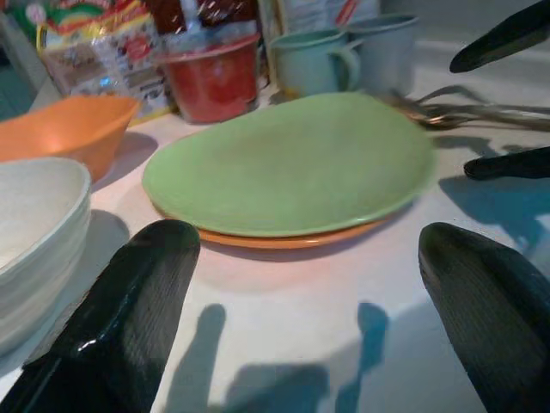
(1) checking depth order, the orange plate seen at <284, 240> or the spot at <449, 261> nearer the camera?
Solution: The spot at <449, 261>.
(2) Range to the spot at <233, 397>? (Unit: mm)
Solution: Approximately 144 millimeters.
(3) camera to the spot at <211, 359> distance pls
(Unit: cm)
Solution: Approximately 15.9 centimeters.
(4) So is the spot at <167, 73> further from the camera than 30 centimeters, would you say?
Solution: Yep.
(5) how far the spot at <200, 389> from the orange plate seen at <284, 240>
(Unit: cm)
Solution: Approximately 8.1 centimeters.
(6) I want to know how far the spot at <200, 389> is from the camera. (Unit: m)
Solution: Approximately 0.148 meters.
